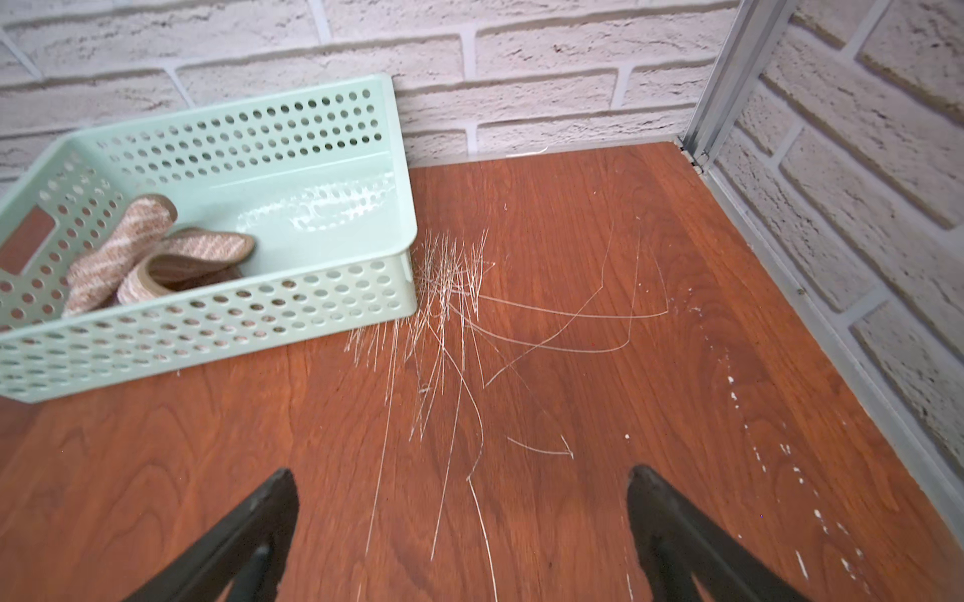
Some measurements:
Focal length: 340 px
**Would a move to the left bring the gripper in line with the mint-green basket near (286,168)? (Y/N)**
Y

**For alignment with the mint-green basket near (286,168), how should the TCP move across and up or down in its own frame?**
left: 22.1 cm and up: 3.6 cm

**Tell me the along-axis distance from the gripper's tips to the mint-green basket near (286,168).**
36.1 cm

